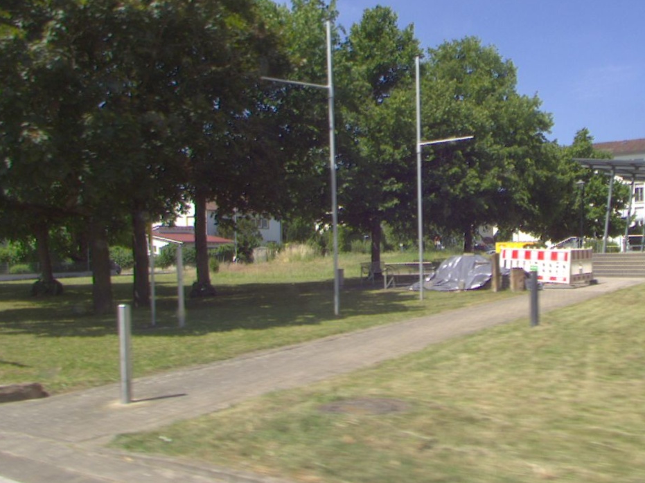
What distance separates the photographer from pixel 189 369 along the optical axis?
8.44 metres

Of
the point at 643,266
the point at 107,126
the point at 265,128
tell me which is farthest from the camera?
the point at 643,266

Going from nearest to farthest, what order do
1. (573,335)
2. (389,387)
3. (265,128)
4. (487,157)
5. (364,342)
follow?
(389,387)
(573,335)
(364,342)
(265,128)
(487,157)

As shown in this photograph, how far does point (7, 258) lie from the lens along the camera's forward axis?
5827 cm

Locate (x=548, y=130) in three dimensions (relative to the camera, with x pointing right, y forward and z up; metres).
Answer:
(13.85, 40.66, 6.56)

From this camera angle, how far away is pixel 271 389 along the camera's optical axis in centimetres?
708

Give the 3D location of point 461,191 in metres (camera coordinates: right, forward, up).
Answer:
(5.93, 28.49, 2.04)

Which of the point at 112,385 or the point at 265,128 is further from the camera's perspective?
the point at 265,128

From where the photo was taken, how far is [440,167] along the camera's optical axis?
111ft

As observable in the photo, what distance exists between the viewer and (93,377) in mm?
7951

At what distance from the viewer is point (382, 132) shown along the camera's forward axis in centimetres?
3198

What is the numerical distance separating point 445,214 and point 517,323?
23.0m

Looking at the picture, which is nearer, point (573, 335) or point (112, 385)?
point (112, 385)

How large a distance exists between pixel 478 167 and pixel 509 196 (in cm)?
686

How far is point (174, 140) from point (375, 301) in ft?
22.5

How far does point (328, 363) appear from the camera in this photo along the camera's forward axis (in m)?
8.51

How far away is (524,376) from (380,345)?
11.0 feet

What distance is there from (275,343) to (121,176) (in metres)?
3.89

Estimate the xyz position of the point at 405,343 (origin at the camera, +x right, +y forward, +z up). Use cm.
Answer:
(123, 977, -143)

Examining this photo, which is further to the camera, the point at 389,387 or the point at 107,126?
the point at 107,126

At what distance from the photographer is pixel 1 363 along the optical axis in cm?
861

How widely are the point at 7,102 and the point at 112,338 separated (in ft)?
12.4

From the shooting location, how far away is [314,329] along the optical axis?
1166cm
